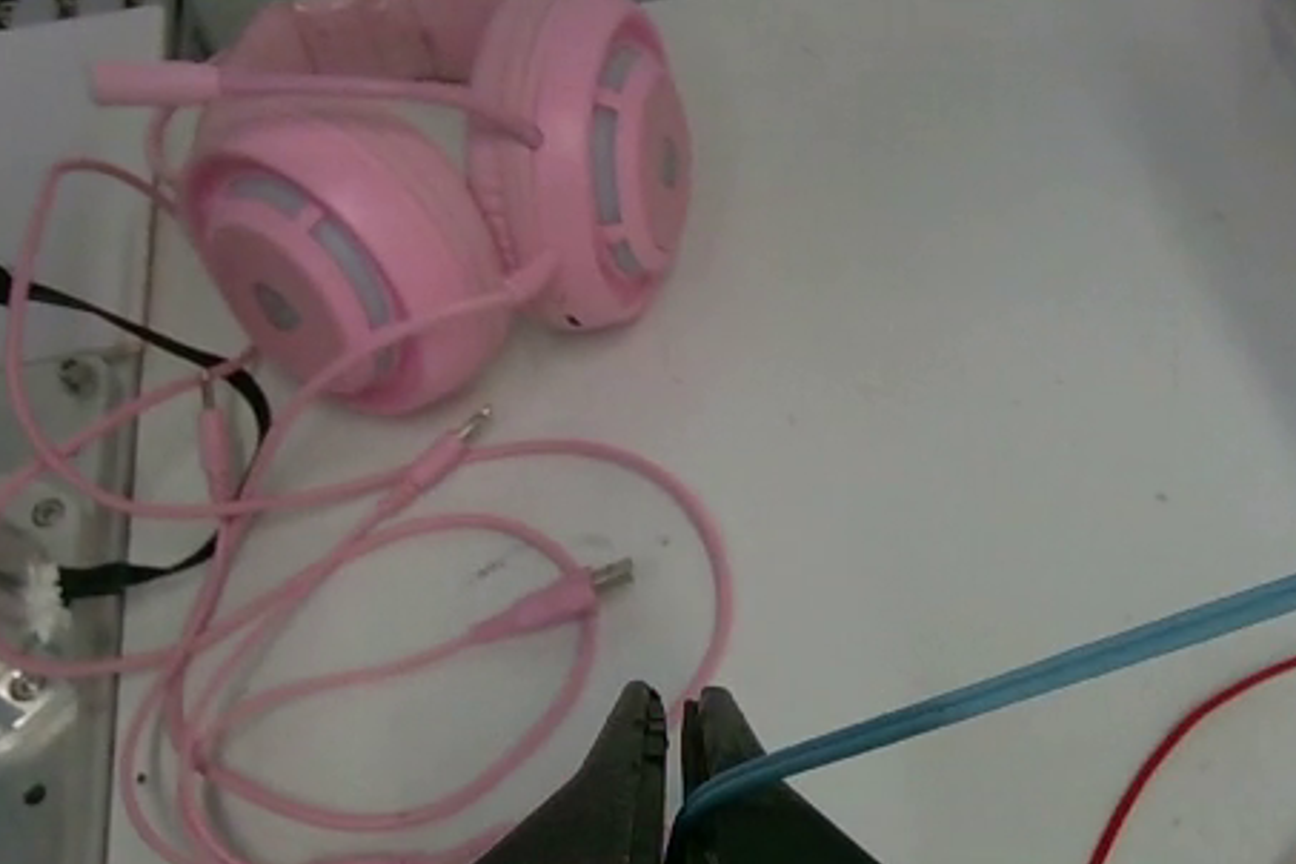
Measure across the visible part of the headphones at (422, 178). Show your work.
Real size: about 14.8 cm
Edges: (205, 257), (674, 88)
Size in pixels = sqrt((674 - 205)^2 + (257 - 88)^2) = 499 px
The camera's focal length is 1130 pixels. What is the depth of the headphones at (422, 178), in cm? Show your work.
Distance = focal length * real size / size in pixels = 1130 * 14.8 / 499 = 33.5 cm
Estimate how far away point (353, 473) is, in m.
0.366
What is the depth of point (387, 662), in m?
0.332
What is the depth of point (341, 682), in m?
0.330
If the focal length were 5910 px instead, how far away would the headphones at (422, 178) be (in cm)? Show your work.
Distance = focal length * real size / size in pixels = 5910 * 14.8 / 499 = 175.3 cm
